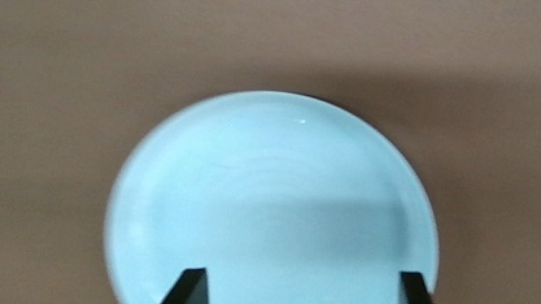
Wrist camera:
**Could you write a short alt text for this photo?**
A pale blue plate on a brown surface, seen from above between dark gripper tips.

**Am I, at my fingertips, closer than 0.3 m to the plate at pixel (x=271, y=229)?**
yes

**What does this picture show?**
It shows a light blue round plate on a plain brown surface, with two dark gripper fingertips at the bottom edge.

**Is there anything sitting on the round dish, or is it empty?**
It's empty

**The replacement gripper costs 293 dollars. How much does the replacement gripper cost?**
293 dollars

